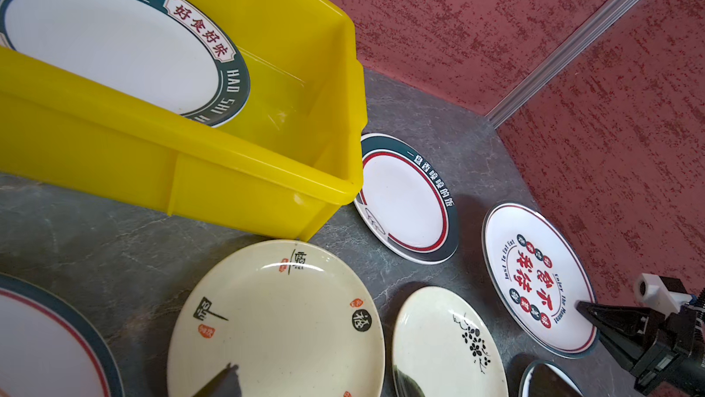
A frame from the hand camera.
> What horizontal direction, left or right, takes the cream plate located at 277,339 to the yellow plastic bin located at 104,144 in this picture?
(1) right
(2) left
2
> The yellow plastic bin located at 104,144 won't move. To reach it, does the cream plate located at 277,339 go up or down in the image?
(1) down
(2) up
2
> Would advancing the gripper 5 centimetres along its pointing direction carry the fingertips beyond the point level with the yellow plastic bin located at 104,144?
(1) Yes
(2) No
2
